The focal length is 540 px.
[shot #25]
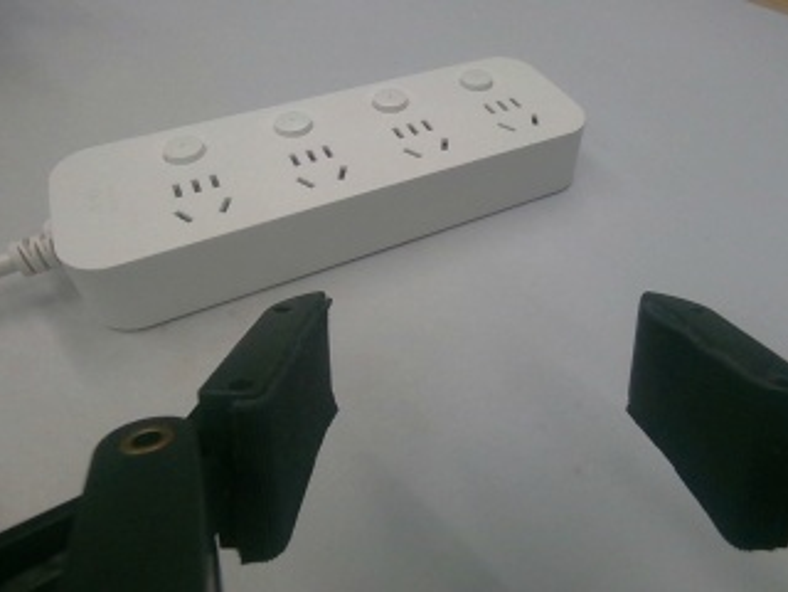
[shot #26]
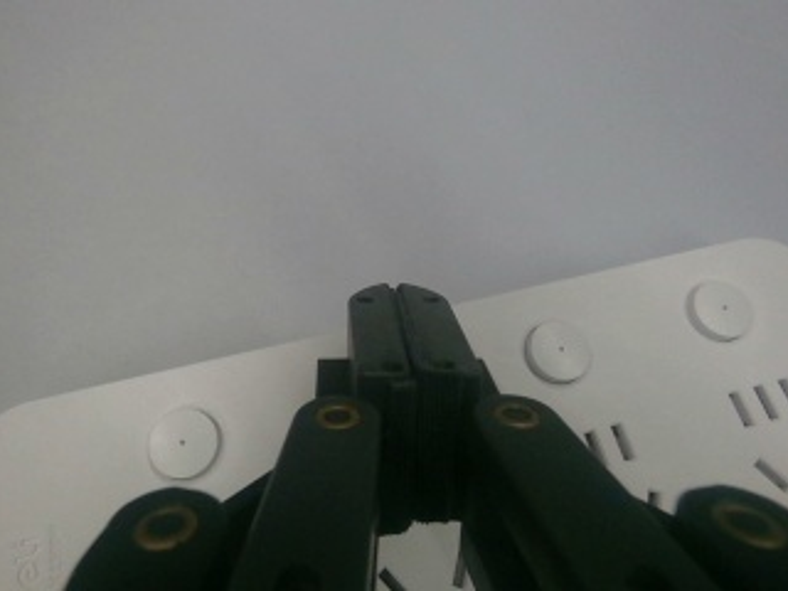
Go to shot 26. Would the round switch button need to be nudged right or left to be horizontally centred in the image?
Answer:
Left.
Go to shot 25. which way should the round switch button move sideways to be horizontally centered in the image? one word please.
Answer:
Right.
